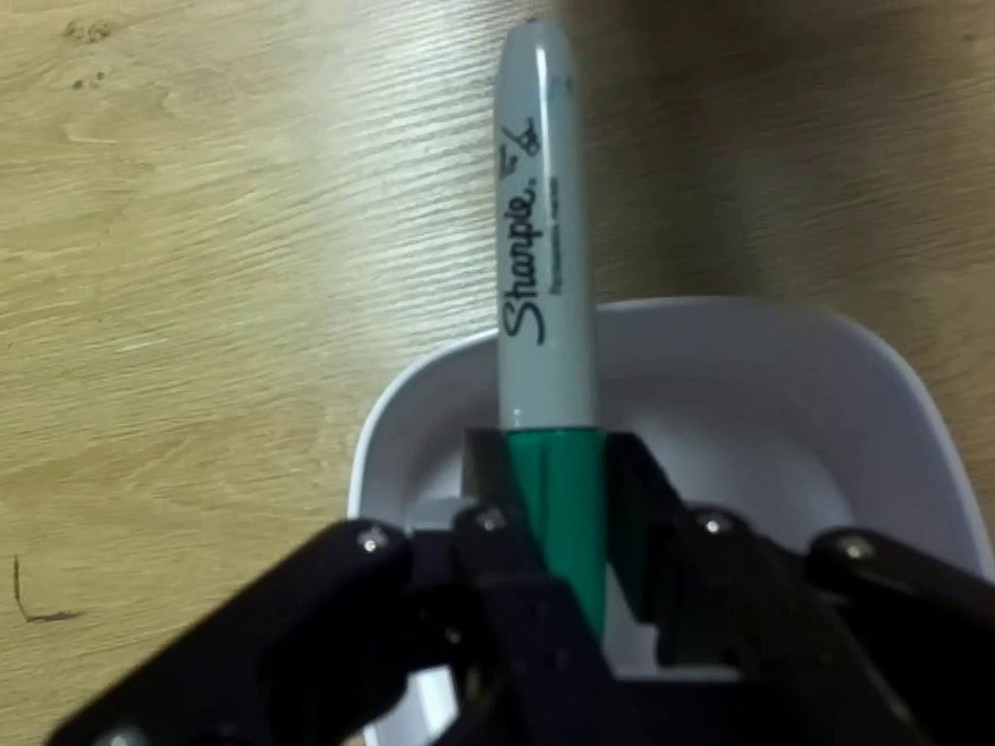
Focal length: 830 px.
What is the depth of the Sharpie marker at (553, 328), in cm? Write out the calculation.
True size ~ 1.9 cm
Edge pixels: (498, 333), (592, 326)
Size in the image = sqrt((592 - 498)**2 + (333 - 326)**2) = 94 px
Distance from the camera = focal length * true size / size in the image = 830 * 1.9 / 94 = 16.8 cm
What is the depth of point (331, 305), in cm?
33.9
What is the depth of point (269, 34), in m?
0.373
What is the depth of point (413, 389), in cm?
26.8
